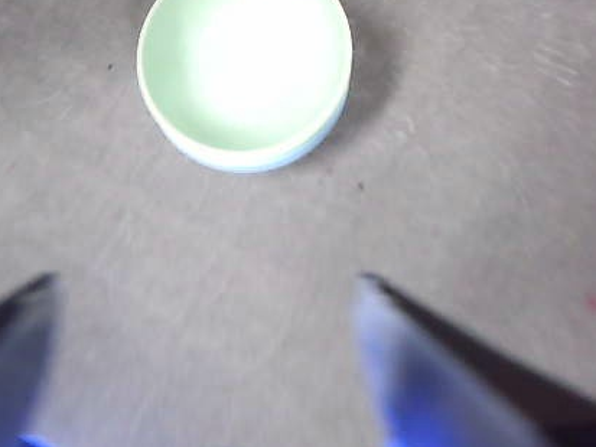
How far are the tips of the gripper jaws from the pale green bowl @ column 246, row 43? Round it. 15 inches.
